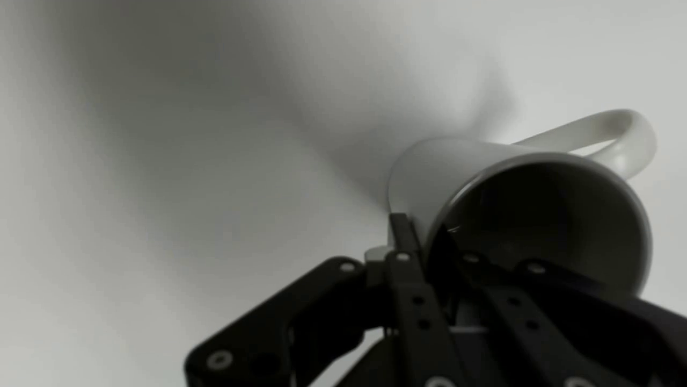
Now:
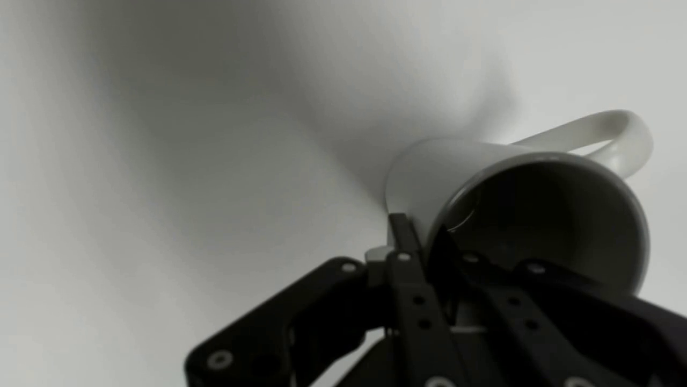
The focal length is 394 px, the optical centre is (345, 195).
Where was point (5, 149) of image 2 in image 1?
out of view
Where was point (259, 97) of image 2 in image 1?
[232, 56]
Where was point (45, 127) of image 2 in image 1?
[8, 99]
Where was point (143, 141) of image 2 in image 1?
[112, 109]
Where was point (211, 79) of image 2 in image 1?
[181, 40]
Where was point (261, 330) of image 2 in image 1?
on the gripper
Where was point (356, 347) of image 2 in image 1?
on the gripper
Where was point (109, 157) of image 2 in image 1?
[77, 128]
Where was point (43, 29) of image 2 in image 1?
out of view
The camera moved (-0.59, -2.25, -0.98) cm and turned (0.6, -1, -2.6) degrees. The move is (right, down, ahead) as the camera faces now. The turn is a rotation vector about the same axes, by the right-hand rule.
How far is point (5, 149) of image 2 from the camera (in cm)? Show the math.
Same point in image 1: out of view, so can't triangulate
Depth ~ 27.3 cm
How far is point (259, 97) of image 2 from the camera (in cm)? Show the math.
Same point in image 1: (232, 56)
Lens distortion: small
Without the rotation = (232, 56) rotated by (-0.6, 1, 2.6) degrees = (246, 56)
Disparity in y = 56 - 97 = -41 px
Pixels from centre = 56 - 195 = -139 px
Depth = (focal length * move down - pixels from centre * move ahead) / disparity = (394 * (-2.25) - (-139) * (-0.98)) / (-41) = (-886.5 - 136.22) / (-41) = -1022.72 / (-41) = 24.9 cm
